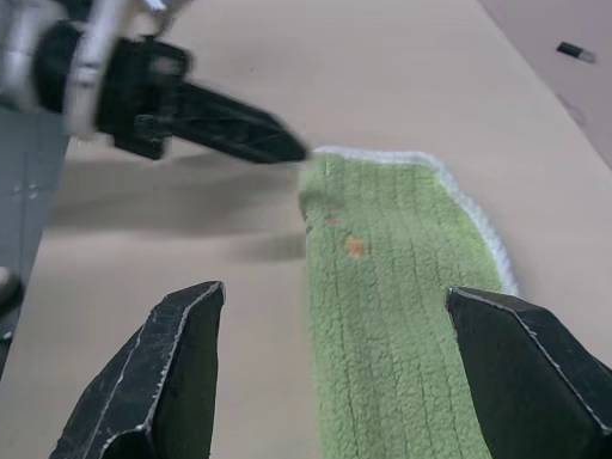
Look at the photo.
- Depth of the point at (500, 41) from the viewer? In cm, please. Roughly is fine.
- That's 46 centimeters.
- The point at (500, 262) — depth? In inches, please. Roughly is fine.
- I'd say 10 inches.
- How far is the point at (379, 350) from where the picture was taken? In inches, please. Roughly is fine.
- 9 inches from the camera.
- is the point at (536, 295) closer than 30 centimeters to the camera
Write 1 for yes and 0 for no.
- 1
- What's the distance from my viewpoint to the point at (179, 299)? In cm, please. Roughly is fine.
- Approximately 8 centimeters.
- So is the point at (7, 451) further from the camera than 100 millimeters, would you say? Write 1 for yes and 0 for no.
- 1
